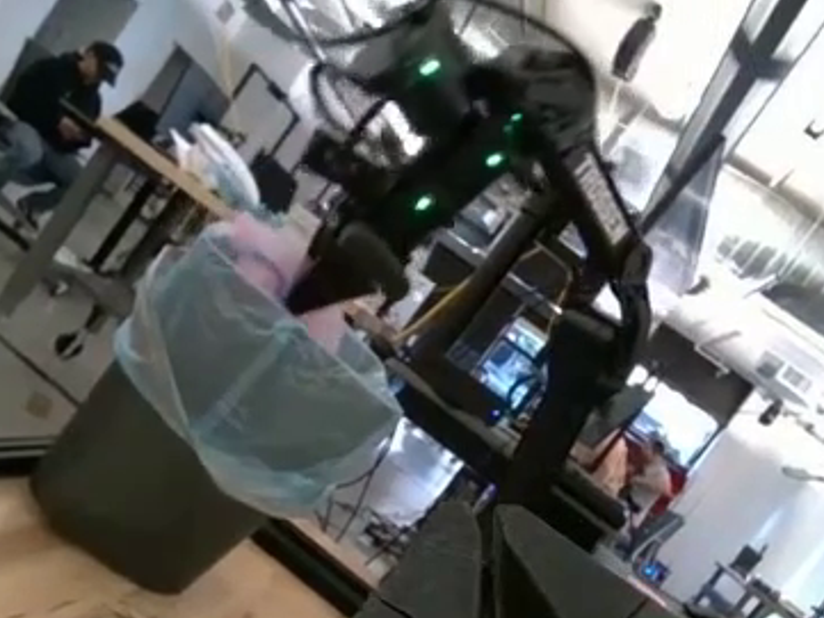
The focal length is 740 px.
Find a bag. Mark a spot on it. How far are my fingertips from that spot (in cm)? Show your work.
Where the fingertips would meet: at (492, 537), depth ≈ 11.0 cm
Bag: at (284, 411), depth ≈ 51.8 cm
Forward = object depth - fingertip depth = 51.8 - 11.0 = 40.8 cm
Right of the fingertips ≈ -10.8 cm
Down from the fingertips ≈ -1.7 cm
Distance = √(forward² + right² + down²) = √(40.8² + (-10.8)² + (-1.7)²) = 42.2 cm
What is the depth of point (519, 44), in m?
0.493
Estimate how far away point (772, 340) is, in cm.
391.7
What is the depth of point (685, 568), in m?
3.954
